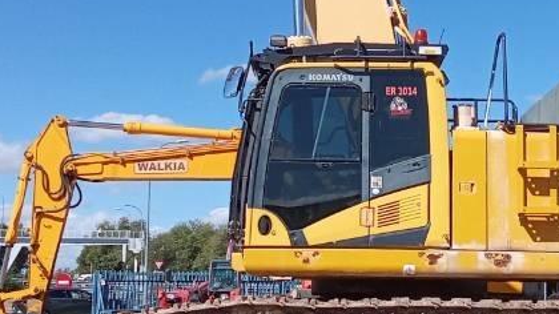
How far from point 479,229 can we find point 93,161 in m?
6.99

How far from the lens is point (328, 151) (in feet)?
26.4

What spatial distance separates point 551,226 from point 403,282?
1.41m

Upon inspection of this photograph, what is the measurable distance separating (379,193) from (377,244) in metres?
0.42

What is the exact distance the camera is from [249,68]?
869 cm

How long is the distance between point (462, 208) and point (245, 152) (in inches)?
76.7

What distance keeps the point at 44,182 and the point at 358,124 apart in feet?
22.1

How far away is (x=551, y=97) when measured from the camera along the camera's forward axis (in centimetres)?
941

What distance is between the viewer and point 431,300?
25.6ft

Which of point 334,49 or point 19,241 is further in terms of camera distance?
point 19,241

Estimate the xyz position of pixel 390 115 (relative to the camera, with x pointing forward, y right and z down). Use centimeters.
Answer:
(808, 96, -36)

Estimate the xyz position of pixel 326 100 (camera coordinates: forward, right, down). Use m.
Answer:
(8.16, 0.41, -0.49)

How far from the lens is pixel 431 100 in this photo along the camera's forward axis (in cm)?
808

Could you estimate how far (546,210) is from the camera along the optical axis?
7881 millimetres

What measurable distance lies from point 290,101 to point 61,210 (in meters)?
6.40

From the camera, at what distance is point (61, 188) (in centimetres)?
1357

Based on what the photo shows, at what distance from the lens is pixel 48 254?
1334cm

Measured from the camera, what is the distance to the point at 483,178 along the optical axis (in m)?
7.95

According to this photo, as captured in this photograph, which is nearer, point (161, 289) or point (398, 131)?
point (398, 131)

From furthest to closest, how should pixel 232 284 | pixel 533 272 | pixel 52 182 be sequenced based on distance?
pixel 232 284
pixel 52 182
pixel 533 272

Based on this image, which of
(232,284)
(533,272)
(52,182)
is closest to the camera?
(533,272)

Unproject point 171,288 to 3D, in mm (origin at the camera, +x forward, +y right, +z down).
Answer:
(29065, -3179, 3902)

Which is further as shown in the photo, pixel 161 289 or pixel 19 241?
pixel 161 289
